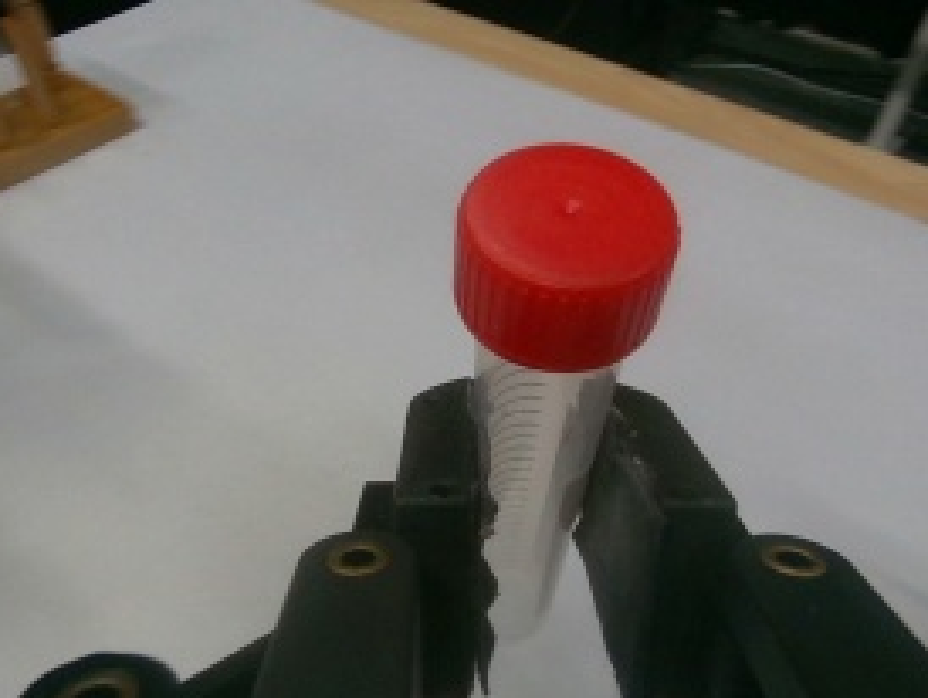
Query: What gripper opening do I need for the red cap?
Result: Maybe 16 millimetres.
